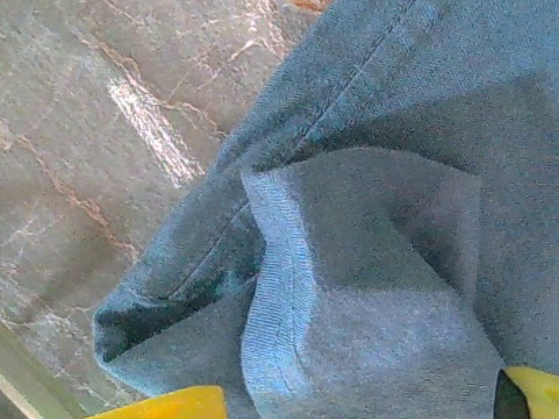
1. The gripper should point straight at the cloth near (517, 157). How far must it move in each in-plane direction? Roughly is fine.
Right 4 cm, up 2 cm.
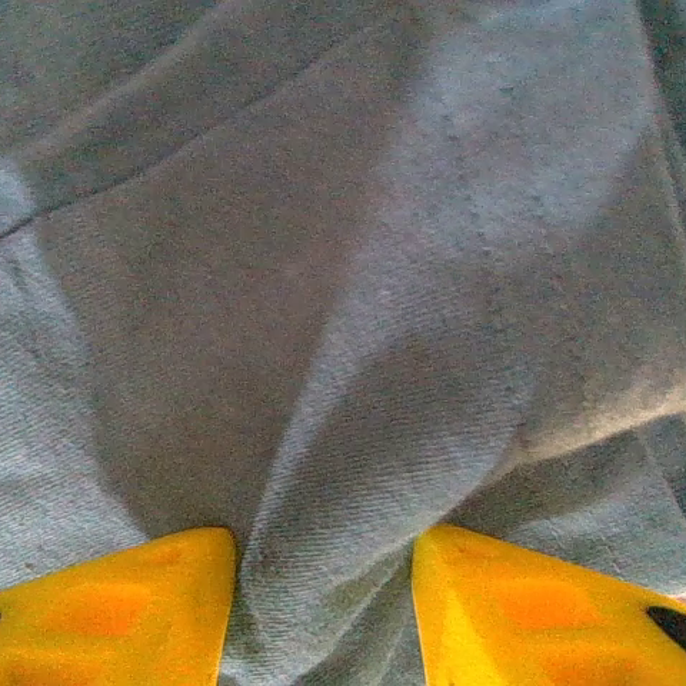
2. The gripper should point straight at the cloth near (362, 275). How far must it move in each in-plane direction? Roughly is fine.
Right 1 cm, up 5 cm.
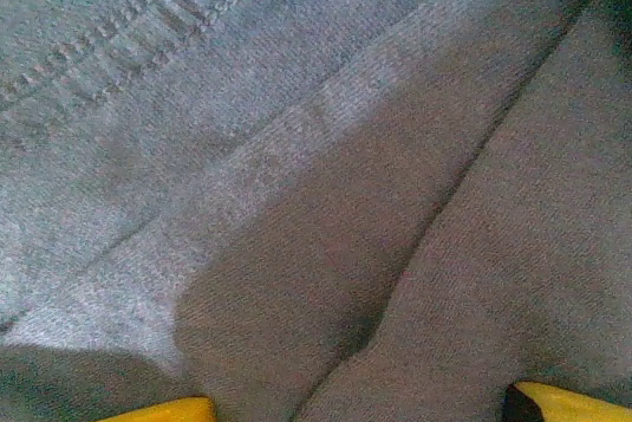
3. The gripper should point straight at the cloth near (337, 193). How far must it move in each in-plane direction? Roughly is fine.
Left 0 cm, up 5 cm.
